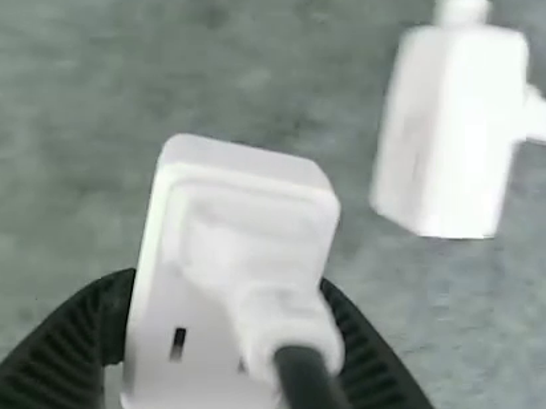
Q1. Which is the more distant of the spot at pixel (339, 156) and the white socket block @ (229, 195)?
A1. The spot at pixel (339, 156)

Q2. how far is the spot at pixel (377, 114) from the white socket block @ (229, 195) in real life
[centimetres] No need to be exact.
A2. Around 8 centimetres

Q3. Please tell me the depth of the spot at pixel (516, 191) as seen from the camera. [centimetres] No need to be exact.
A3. Around 18 centimetres

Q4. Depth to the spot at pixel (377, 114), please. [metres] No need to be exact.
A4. Around 0.17 metres

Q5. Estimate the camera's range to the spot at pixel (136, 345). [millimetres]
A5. Around 108 millimetres

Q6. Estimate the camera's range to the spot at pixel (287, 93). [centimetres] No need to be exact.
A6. Around 16 centimetres

